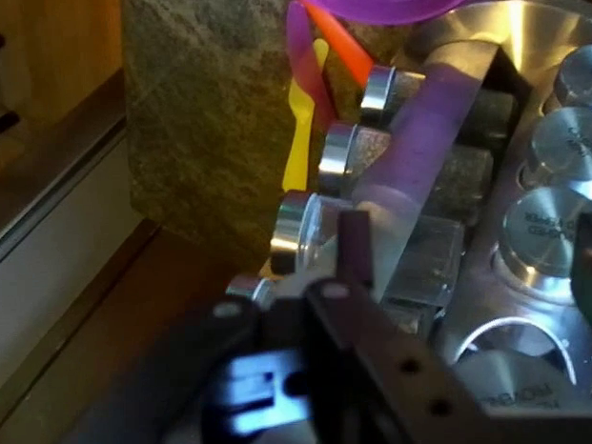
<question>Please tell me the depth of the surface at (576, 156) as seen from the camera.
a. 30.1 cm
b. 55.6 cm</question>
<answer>a</answer>
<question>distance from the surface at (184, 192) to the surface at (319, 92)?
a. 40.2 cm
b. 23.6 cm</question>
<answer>b</answer>
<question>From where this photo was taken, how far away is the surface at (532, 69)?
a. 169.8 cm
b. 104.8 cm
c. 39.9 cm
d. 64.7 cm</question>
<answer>c</answer>
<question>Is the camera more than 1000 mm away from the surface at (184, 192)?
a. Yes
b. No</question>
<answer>b</answer>
